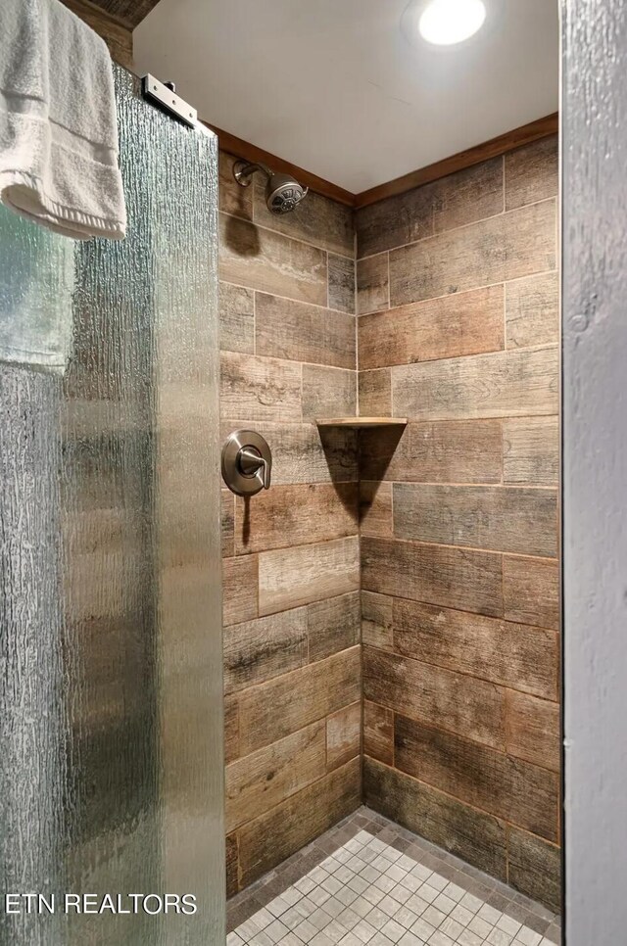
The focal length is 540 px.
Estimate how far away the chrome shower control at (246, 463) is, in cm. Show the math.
Edge pixels: (246, 429), (246, 497)
Physical span ≈ 20.4 cm
Apparent span = 497 - 429 = 68 px
Distance = focal length × physical span / apparent span = 540 × 20.4 / 68 = 162.0 cm
